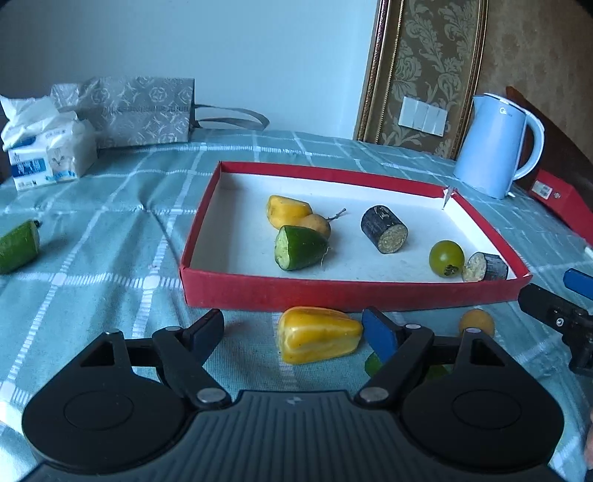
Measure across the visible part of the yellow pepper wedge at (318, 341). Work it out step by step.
True span ≈ 3.1 cm
Edges: (318, 361), (320, 307)
Span in pixels = √((320 − 318)² + (361 − 307)²) = 54 px
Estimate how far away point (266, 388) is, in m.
0.13
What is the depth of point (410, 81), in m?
0.63
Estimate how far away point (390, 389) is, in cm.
6.1
